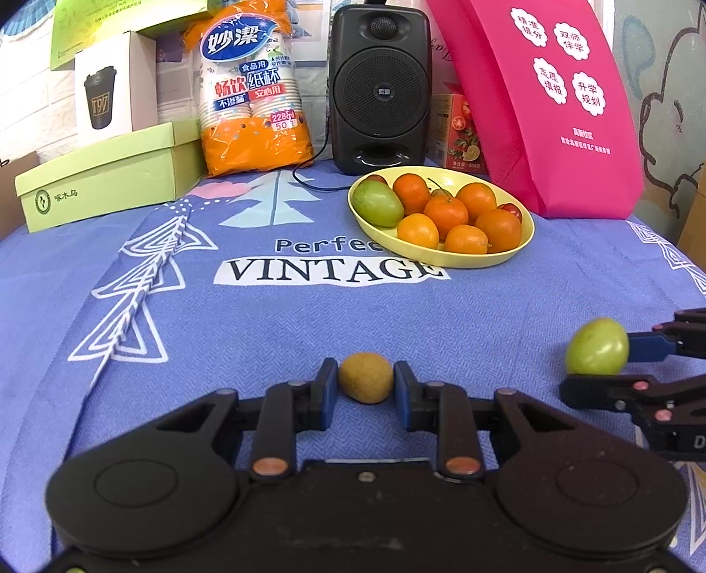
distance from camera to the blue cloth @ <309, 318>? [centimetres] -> 19.4 centimetres
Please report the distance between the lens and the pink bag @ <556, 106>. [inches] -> 12.6 inches
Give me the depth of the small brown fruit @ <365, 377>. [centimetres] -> 13.9 centimetres
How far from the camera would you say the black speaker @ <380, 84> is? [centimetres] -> 33.4 centimetres
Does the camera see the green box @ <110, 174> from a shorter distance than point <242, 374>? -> no
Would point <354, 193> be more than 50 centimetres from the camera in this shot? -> no
